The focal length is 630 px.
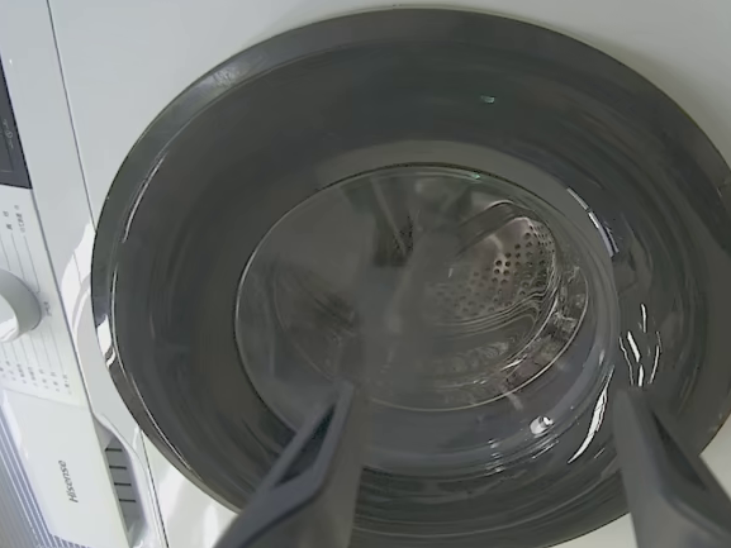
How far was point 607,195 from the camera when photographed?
36.5 centimetres

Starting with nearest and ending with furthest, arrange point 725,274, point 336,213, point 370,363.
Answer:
point 725,274
point 336,213
point 370,363

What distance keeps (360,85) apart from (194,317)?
0.205 metres

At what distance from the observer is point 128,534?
593 millimetres

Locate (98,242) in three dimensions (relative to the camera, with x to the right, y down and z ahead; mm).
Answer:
(-159, -18, 407)

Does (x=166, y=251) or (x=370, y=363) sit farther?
(x=370, y=363)

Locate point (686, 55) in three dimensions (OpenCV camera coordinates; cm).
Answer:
(18.7, -13.0, 34.7)

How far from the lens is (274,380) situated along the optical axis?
509 mm

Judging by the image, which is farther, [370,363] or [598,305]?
[370,363]

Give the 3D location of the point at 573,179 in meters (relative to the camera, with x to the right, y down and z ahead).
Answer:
(0.125, -0.057, 0.366)

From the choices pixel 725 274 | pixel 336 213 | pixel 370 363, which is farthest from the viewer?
pixel 370 363

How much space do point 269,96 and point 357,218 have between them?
4.91 inches

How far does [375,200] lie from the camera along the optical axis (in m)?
0.439

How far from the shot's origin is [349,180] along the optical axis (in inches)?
16.44

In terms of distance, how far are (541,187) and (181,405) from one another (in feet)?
0.993

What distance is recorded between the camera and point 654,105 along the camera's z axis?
1.051 feet

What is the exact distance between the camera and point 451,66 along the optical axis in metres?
0.325

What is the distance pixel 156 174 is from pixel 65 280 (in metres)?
0.141

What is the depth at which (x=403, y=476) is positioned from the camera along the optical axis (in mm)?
530

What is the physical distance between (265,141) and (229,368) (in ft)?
0.638

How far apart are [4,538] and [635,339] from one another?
1757mm

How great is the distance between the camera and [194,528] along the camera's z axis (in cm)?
57.2

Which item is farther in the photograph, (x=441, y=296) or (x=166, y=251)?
(x=441, y=296)
